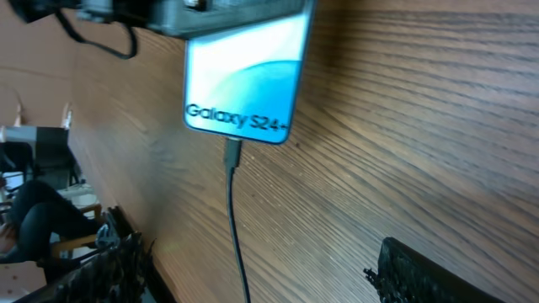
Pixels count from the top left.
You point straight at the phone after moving 15 mm to the left and 52 mm up.
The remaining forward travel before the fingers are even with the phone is 105 mm.
